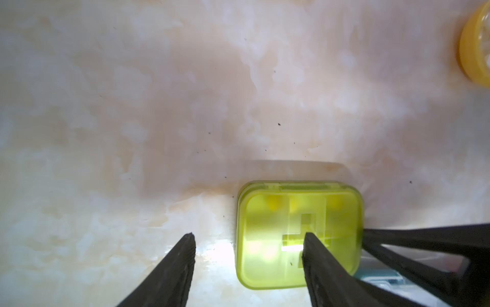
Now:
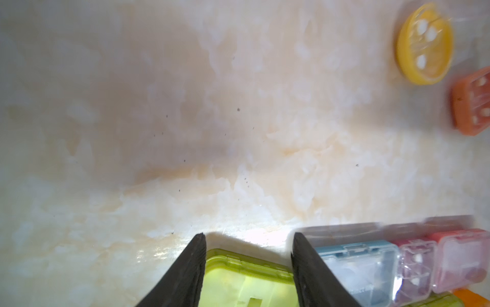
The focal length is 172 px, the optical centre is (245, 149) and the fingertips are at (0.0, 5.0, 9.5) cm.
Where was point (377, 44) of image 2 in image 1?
[434, 45]
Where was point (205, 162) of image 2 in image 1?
[245, 178]
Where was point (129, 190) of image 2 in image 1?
[174, 205]
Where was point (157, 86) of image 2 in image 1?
[201, 104]
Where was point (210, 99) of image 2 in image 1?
[251, 114]
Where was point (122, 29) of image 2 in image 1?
[170, 53]
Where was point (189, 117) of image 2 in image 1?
[230, 133]
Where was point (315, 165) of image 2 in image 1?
[361, 181]
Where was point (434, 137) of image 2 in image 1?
out of view
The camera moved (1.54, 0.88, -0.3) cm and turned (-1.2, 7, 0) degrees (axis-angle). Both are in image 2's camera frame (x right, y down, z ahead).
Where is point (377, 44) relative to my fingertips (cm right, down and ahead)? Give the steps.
In image 1: (434, 45)
Lens distortion: small
With the camera's turn undone = (434, 45) rotated by (1.2, -7, 0) degrees = (395, 52)
Shift in x = 395 - 377 = 18 px
Pixels from centre = 395 - 245 = 150 px
Depth = (focal length × move right - pixels from centre × move ahead) / shift = (172 × 1.54 - 150 × (-0.3)) / 18 = (264.88 - (-45)) / 18 = 309.88 / 18 = 17.2 cm
Right of the camera ≈ 13.3 cm
Down from the camera ≈ -9.8 cm
From the fingertips = (right, down, depth) - fingertips = (13.3, -9.8, 17.2) - (0.0, 5.0, 9.5) = (13.3, -14.8, 7.7) cm
Between the fingers? no
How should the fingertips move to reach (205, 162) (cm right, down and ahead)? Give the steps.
In image 1: (245, 178)
Lens distortion: small
With the camera's turn undone = (245, 178) rotated by (1.2, -7, 0) degrees = (224, 175)
Shift in x = 224 - 205 = 19 px
Pixels from centre = 224 - 245 = -21 px
Depth = (focal length × move right - pixels from centre × move ahead) / shift = (172 × 1.54 - (-21) × (-0.3)) / 19 = (264.88 - 6.3) / 19 = 258.58 / 19 = 13.6 cm
Right of the camera = (x - centre x) × depth / focal length = (205 - 245) × 13.6 / 172 = -3.2 cm
Down from the camera = (y - centre y) × depth / focal length = (162 - 149) × 13.6 / 172 = 1.0 cm
From the fingertips = (right, down, depth) - fingertips = (-3.2, 1.0, 13.6) - (0.0, 5.0, 9.5) = (-3.2, -4.0, 4.1) cm
Between the fingers? no
